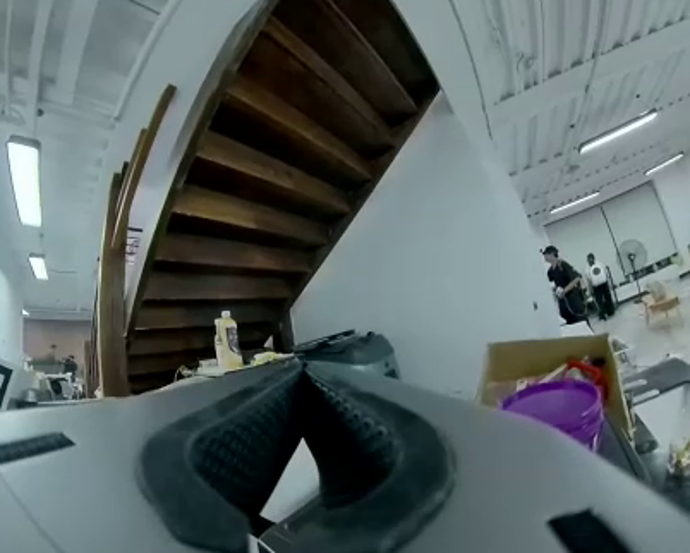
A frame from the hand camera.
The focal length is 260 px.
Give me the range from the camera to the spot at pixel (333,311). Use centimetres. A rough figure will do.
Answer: ~198 centimetres.
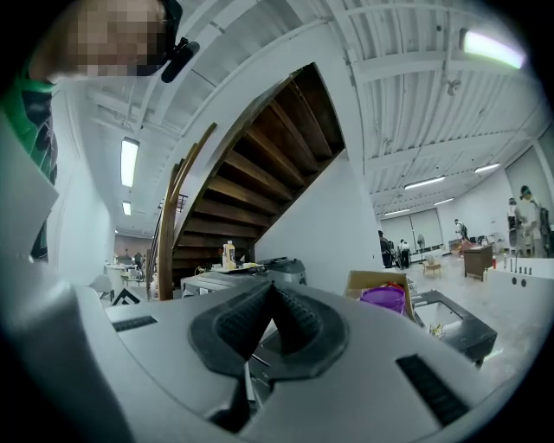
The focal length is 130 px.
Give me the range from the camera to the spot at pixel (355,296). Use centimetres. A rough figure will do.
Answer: ~97 centimetres.
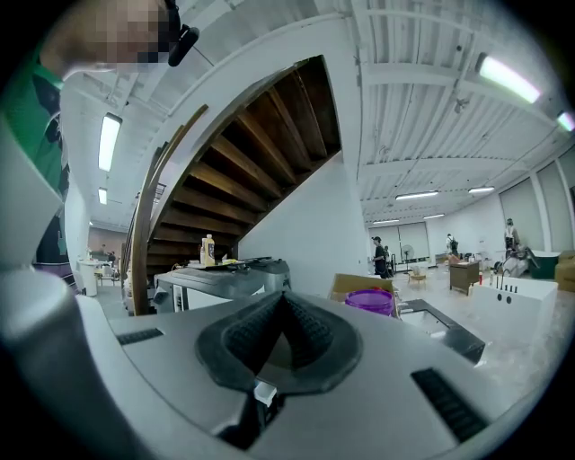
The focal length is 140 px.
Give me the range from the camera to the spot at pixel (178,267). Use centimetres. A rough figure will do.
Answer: ~141 centimetres.
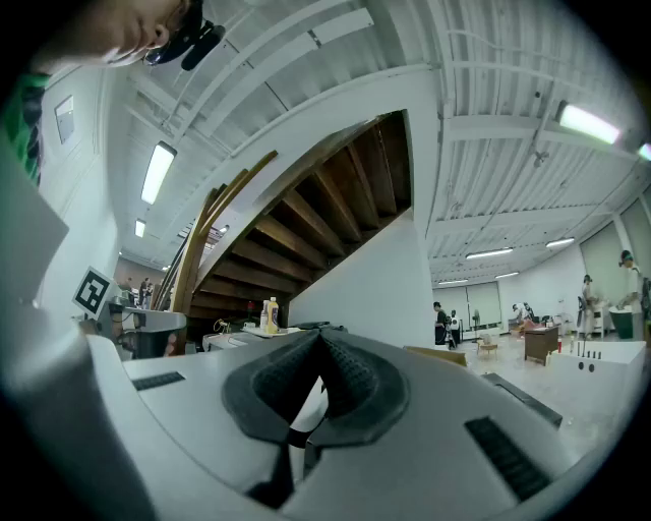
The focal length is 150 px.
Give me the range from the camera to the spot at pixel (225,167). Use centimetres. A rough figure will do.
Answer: ~120 centimetres.
